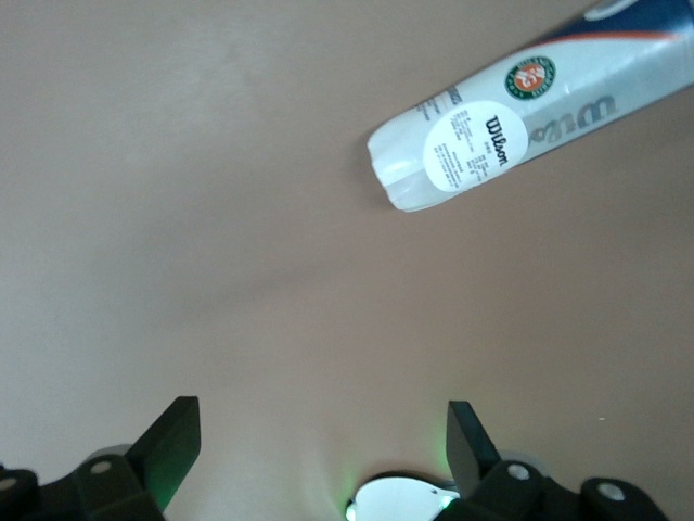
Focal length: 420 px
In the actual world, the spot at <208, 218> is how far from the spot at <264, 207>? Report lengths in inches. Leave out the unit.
2.4
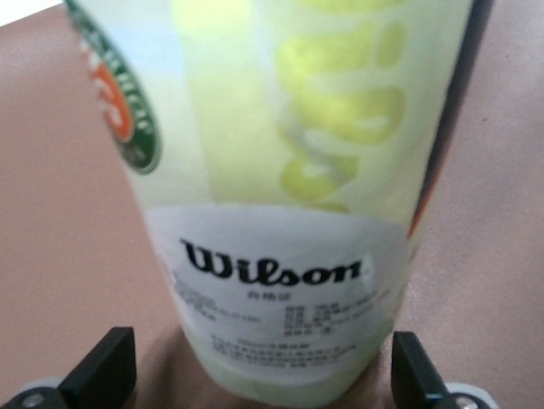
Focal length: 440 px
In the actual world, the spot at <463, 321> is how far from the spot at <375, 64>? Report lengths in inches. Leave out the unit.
5.1
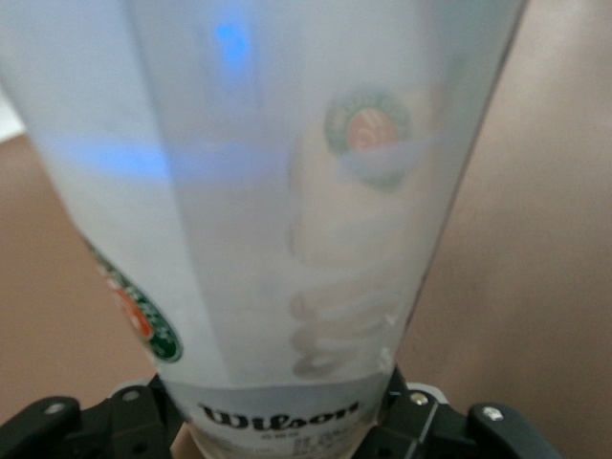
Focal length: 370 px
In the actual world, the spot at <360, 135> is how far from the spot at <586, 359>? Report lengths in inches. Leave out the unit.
7.6
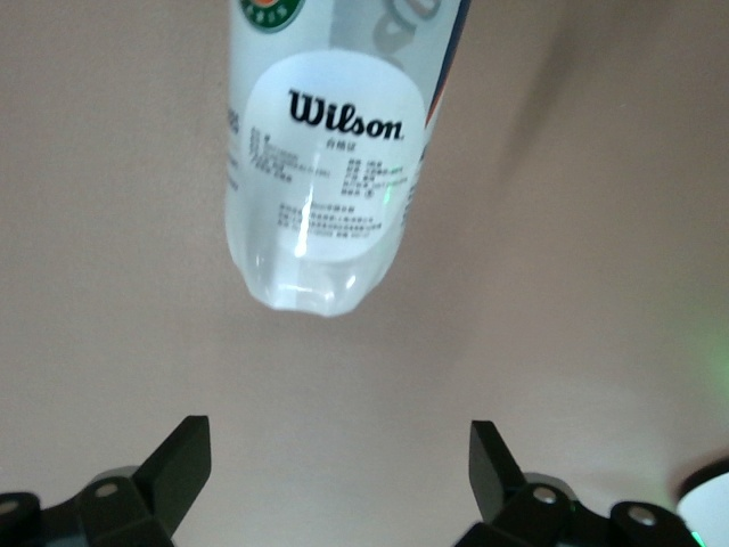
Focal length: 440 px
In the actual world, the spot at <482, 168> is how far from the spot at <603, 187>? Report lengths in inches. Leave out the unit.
2.6
